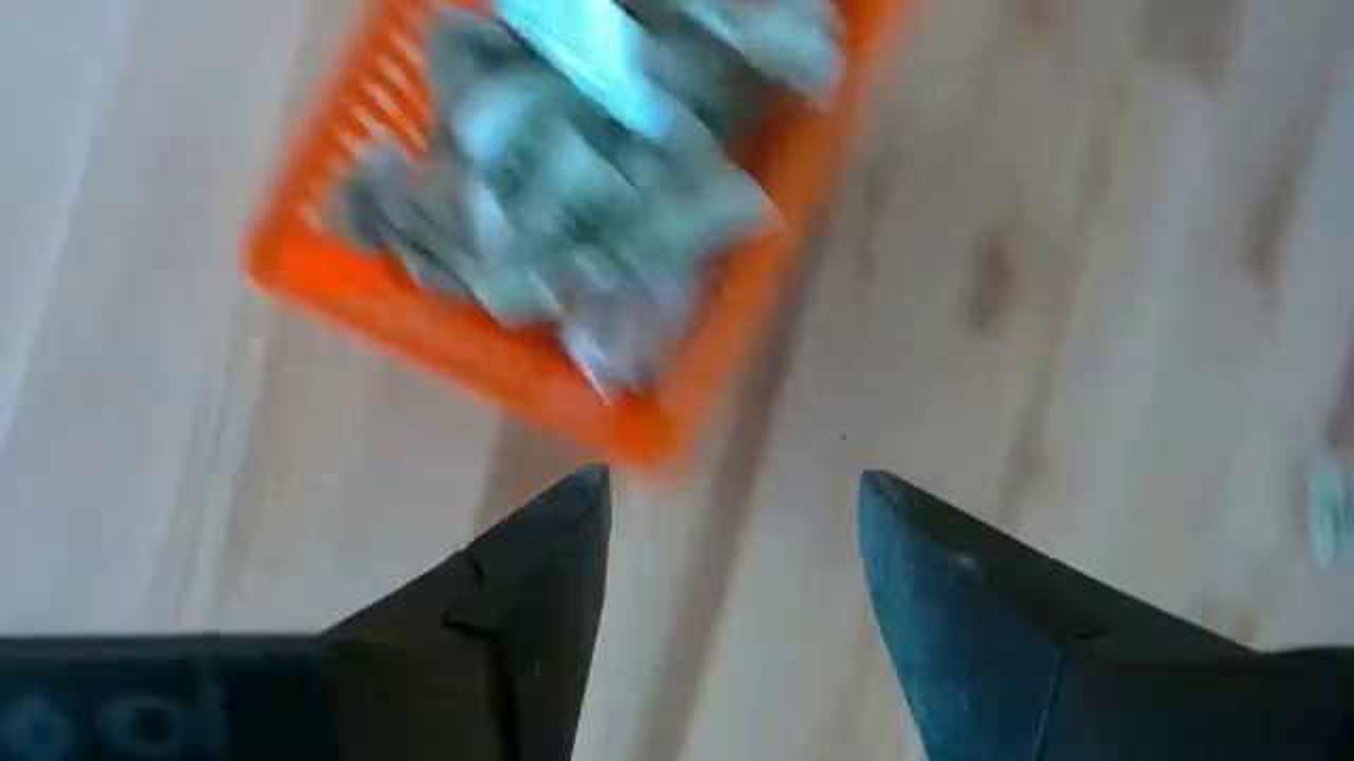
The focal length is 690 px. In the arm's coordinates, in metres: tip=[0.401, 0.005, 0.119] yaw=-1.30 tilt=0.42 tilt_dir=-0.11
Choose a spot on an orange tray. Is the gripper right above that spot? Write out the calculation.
Orange tray: at (510, 362)
Where the gripper would land: (658, 461)
Gap right in the image ≈ -0.042 m
Gap up in the image ≈ 0.027 m
Image right, in the arm's axes = (cos(yaw), sin(yaw)) = (cos(-1.30), sin(-1.30)) = (0.267, -0.964)
Image up, in the arm's axes = (-sin(yaw), cos(yaw)) = (0.964, 0.267)
Move = gap right * image right + gap up * image up = -0.042 * (0.267, -0.964) + 0.027 * (0.964, 0.267) = (0.015, 0.048) m
Target = tip + move = (0.401, 0.005) + (0.015, 0.048) = (0.416, 0.053) m
Distance to move = sqrt(0.015^2 + 0.048^2) = 0.050 m
Lined up (within 0.02 m)? 0.050 >= 0.02, so no
